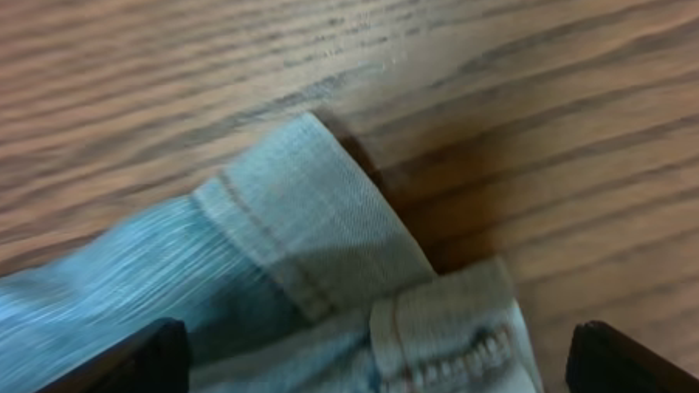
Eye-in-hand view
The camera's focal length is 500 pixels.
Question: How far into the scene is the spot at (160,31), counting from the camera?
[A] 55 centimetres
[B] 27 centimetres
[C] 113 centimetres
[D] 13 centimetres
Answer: [D] 13 centimetres

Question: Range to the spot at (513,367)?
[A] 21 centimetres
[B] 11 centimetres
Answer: [B] 11 centimetres

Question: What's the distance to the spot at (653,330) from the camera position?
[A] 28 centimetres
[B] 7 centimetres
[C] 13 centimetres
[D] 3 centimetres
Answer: [C] 13 centimetres

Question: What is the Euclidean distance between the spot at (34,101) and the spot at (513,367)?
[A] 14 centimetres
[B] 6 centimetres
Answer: [A] 14 centimetres

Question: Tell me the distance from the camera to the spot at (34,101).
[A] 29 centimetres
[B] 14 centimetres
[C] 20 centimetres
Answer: [B] 14 centimetres

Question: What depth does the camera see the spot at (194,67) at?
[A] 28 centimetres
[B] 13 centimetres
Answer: [B] 13 centimetres

